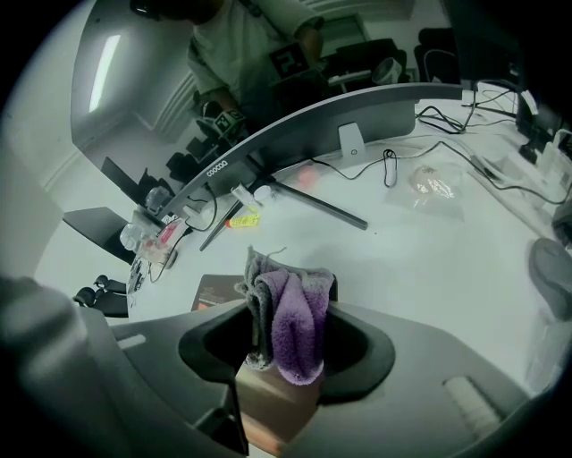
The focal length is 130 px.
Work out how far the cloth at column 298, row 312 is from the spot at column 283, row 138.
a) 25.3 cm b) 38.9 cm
a
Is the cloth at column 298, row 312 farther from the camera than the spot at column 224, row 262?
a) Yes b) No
b
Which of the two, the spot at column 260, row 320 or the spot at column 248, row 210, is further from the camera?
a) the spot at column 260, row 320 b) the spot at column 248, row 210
b
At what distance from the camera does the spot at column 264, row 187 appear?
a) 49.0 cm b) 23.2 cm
b
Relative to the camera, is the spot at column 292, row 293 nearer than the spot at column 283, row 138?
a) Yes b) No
a
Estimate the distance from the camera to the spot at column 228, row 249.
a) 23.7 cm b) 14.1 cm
a
